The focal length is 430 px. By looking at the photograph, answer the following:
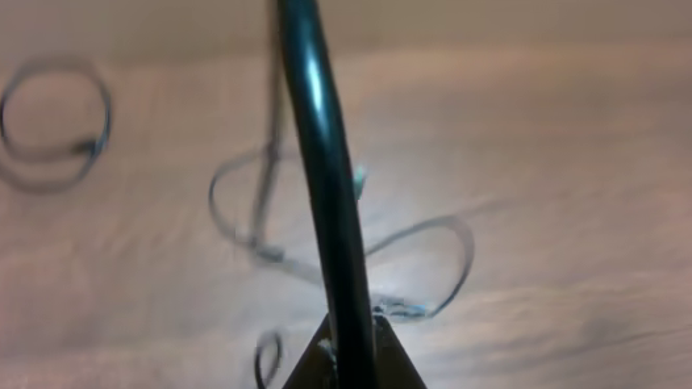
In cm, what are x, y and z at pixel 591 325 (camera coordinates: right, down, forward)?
(30.6, 16.3, 52.0)

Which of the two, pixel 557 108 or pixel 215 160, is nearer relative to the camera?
pixel 215 160

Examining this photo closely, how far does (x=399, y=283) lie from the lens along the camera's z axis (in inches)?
20.53

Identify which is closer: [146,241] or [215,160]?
[146,241]

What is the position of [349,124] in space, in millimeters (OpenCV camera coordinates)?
(5, -98, 593)

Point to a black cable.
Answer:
(267, 184)

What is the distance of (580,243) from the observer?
55.6 cm

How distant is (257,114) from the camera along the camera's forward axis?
59.0 cm

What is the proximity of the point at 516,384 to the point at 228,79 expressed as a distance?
0.542m

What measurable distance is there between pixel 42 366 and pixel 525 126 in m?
0.664

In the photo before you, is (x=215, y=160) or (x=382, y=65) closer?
(x=215, y=160)

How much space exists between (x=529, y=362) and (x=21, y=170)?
65.8cm

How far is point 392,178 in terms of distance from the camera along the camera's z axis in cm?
57.0

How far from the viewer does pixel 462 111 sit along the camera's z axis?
614 mm

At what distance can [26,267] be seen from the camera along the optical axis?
498 millimetres

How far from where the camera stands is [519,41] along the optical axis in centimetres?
66.3

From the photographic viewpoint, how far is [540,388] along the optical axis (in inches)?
19.35

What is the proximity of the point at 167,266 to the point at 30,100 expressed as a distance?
0.974 ft
